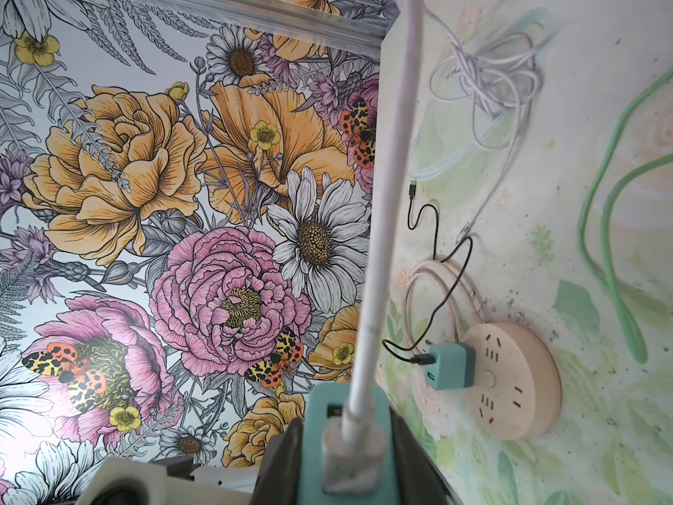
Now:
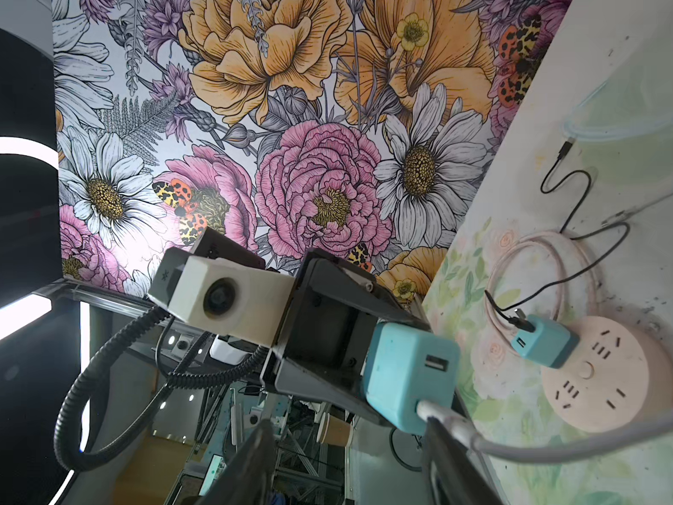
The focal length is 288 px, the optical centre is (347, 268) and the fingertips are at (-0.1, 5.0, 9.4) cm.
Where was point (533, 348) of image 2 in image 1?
[440, 378]
